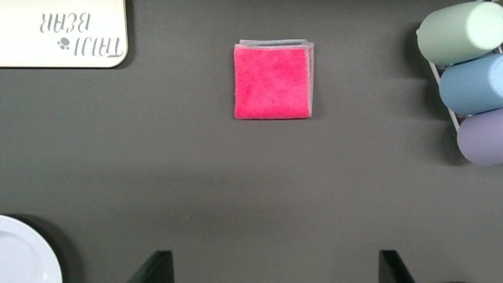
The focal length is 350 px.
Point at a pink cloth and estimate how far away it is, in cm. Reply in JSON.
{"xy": [275, 70], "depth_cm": 53.6}
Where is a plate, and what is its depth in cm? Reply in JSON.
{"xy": [31, 274], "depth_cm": 61.3}
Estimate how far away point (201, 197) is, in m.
0.594
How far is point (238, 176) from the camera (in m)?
0.586
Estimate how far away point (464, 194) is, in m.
0.578
